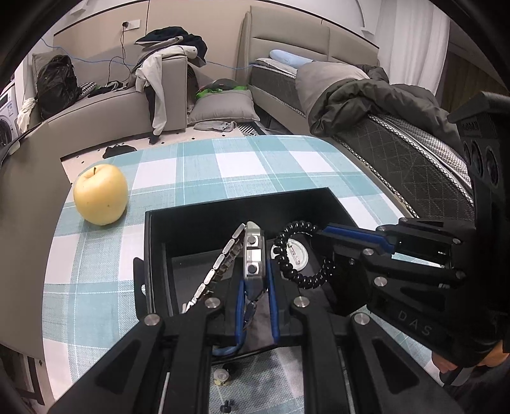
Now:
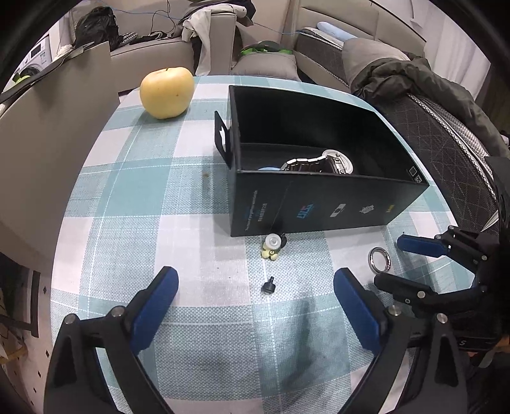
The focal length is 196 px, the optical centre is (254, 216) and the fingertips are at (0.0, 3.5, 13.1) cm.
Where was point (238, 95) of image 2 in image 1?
[158, 219]
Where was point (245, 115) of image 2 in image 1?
[175, 230]
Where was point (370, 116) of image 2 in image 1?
[323, 194]
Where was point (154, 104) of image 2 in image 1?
[90, 215]
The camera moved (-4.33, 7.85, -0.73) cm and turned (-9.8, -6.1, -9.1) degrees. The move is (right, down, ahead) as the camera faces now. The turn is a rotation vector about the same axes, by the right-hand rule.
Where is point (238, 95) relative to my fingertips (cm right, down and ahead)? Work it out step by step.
Match in image 1: (158, 219)
Lens distortion: too large to triangulate
Depth by eye ≈ 15.5 cm
Right of the camera ≈ -1.5 cm
Down from the camera ≈ -11.2 cm
Offset = (right, down, depth) − fingertips = (-1.5, -11.2, 15.5) − (0.0, 3.5, 13.1) = (-1.5, -14.7, 2.4) cm
Is that point where the fingertips would close? no
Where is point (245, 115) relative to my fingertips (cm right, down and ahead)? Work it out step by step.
Match in image 1: (175, 230)
Lens distortion: too large to triangulate
Depth by eye ≈ 17.7 cm
Right of the camera ≈ -0.9 cm
Down from the camera ≈ -10.1 cm
Offset = (right, down, depth) − fingertips = (-0.9, -10.1, 17.7) − (0.0, 3.5, 13.1) = (-0.9, -13.6, 4.6) cm
Is that point where the fingertips would close? no
